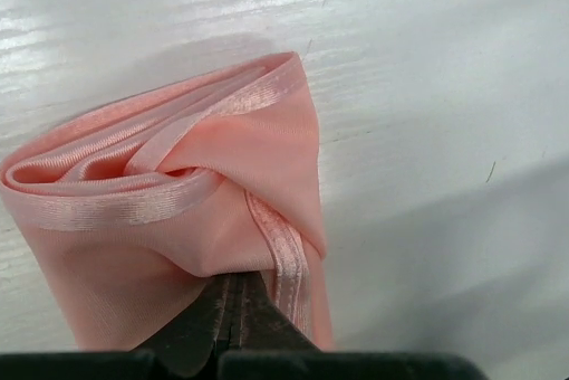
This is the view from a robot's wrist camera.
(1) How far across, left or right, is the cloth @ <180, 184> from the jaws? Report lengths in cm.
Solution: left 1.5 cm
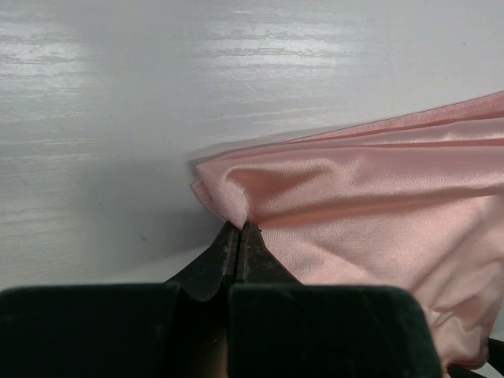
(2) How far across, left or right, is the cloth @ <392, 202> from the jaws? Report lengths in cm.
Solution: right 8.5 cm
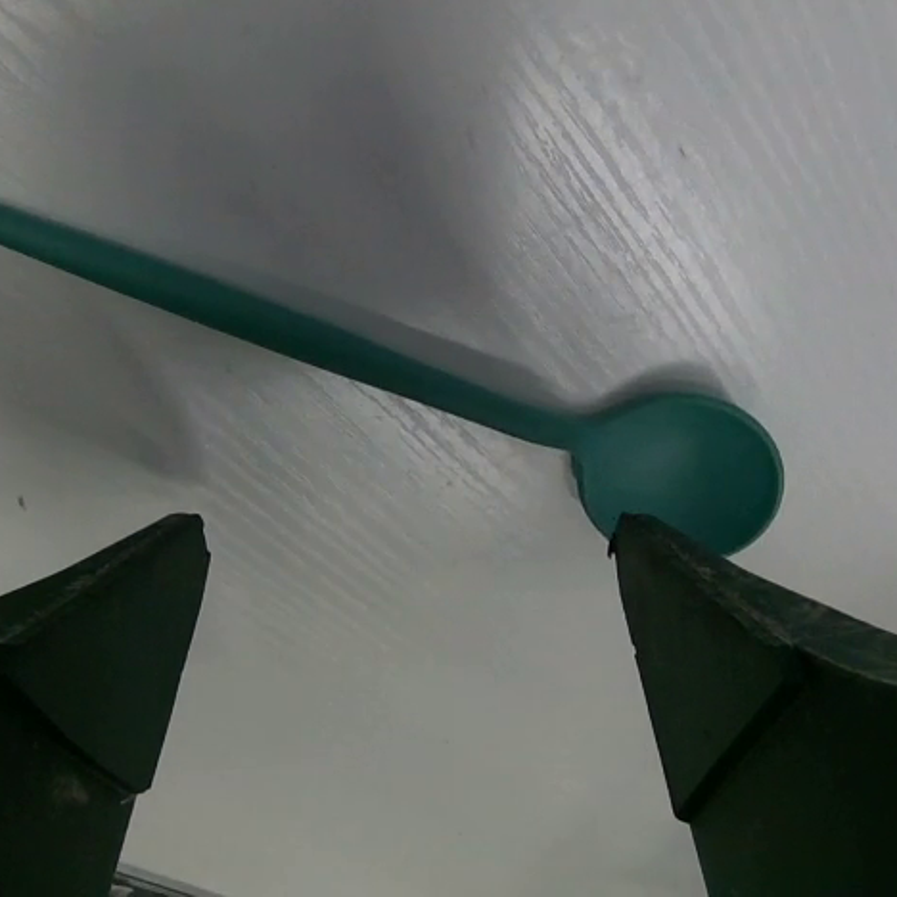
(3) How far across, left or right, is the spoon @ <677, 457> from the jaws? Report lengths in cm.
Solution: right 6.0 cm
